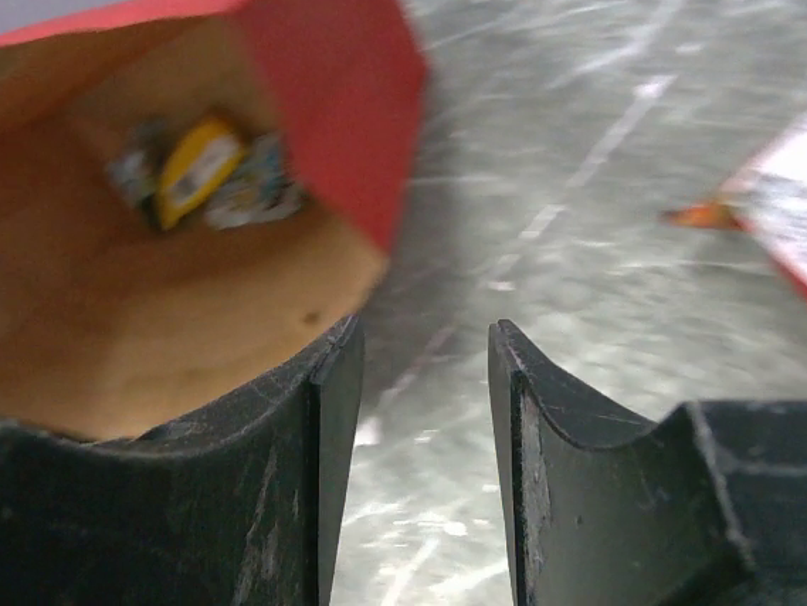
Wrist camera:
<question>Looking at this image, is the bag at (125, 322) placed to the right or the left of the pale blue-white packet at (261, 189)?
Options: left | right</question>
<answer>left</answer>
<question>If the goal is to move the gripper toward the yellow packet at (196, 166), is the correct sideways direction left or right?
Options: left | right</question>
<answer>left</answer>
<question>Toward the yellow packet at (196, 166), does the bag at (125, 322) need to move up or down in the image?
Options: down | up</question>
<answer>up</answer>
<question>which way does the pale blue-white packet at (261, 189) move in the image to get to the bag at (125, 322), up or down?
Options: up | down</question>
<answer>down</answer>
